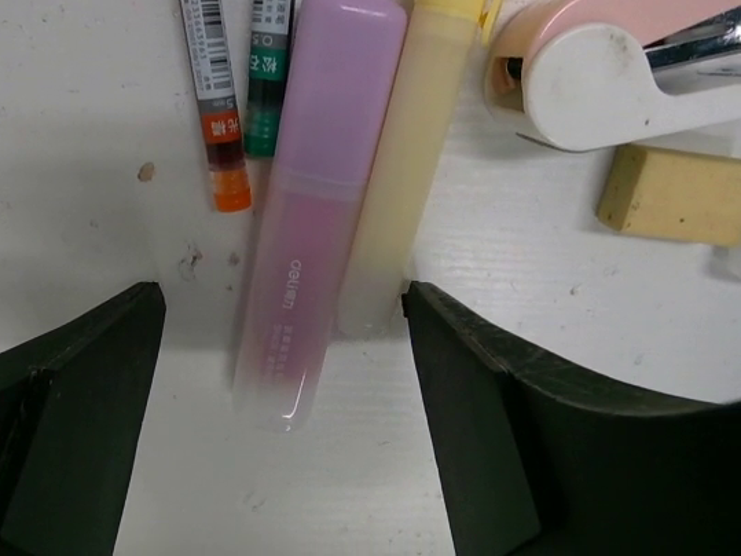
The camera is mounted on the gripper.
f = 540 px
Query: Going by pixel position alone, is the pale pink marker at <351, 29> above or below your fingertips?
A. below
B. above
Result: B. above
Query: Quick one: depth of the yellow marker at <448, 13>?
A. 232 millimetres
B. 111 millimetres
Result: B. 111 millimetres
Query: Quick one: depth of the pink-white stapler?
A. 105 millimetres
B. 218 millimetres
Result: A. 105 millimetres
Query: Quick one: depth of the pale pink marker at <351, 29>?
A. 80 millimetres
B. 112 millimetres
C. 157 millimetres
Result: B. 112 millimetres
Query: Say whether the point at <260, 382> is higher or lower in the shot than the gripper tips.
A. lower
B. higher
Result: A. lower
